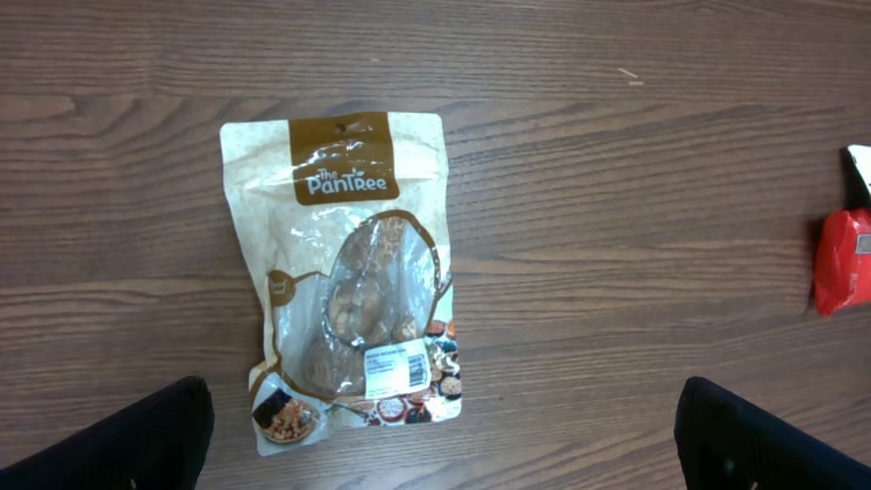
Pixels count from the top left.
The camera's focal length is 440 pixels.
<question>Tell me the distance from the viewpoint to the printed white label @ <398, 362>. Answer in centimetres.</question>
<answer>31.3 centimetres</answer>
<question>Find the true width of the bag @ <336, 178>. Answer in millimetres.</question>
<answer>135 millimetres</answer>
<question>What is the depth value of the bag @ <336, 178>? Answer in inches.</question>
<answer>11.7 inches</answer>
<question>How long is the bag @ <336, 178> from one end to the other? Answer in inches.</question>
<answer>8.4 inches</answer>
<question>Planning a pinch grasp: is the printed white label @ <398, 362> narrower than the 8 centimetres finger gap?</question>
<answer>yes</answer>
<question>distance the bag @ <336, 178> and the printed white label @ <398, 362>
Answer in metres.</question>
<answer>0.134 metres</answer>
